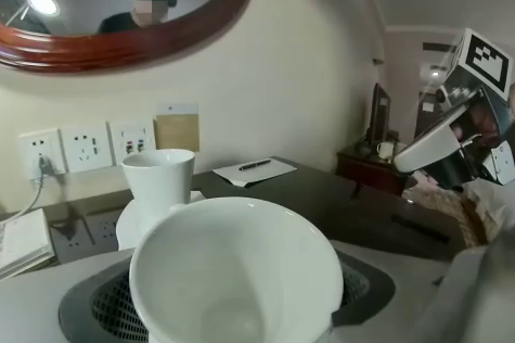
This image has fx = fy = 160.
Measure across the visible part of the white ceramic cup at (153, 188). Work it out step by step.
Real size ≈ 6.5 cm
Edges: (133, 195), (191, 178)
Apparent size = √((191 - 133)² + (195 - 178)²) = 60 px
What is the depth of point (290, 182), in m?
0.363
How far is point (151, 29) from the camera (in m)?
0.249
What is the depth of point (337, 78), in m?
0.793
